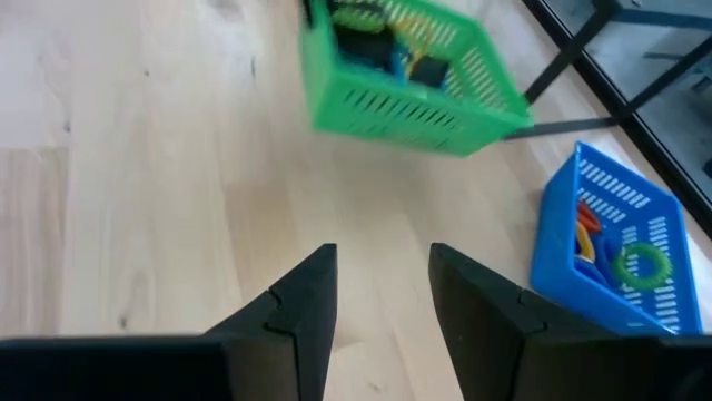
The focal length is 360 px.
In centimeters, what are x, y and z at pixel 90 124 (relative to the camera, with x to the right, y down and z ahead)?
(-18.8, -5.3, 25.6)

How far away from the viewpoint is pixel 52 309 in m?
0.194

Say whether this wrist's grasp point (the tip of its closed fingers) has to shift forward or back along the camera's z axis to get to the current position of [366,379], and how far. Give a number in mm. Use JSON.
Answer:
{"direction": "forward", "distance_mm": 116}

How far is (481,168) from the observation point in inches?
14.11

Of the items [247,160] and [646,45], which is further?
[646,45]

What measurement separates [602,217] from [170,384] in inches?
16.99

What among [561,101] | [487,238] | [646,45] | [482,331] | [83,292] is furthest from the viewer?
[646,45]

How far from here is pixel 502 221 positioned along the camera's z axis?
331mm

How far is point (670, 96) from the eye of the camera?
8.482 ft

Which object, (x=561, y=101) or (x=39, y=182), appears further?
(x=561, y=101)

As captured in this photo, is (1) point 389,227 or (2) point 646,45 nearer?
(1) point 389,227

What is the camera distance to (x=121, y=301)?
0.206 metres

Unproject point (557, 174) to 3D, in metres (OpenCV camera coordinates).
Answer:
(0.197, -0.024, 0.349)

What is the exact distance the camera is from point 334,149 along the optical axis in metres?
0.313

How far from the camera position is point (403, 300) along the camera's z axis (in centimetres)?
26.1

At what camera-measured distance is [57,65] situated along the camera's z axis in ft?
0.890

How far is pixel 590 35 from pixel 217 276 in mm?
339

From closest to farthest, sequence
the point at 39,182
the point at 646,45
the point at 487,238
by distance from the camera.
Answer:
the point at 39,182 < the point at 487,238 < the point at 646,45

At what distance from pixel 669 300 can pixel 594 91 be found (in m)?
0.337

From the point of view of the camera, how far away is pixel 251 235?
25.0cm

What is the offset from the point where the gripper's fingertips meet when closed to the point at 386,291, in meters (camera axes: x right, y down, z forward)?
(0.012, 0.048, 0.151)

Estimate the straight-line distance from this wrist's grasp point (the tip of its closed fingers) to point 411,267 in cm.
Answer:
17.3

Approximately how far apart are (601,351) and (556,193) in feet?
1.077

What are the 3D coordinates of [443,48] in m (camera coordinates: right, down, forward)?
(0.080, -0.136, 0.327)

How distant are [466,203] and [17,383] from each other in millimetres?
323

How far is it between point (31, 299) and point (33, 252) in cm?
2.8

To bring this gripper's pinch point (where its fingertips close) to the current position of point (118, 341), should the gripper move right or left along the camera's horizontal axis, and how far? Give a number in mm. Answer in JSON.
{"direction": "left", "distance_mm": 33}
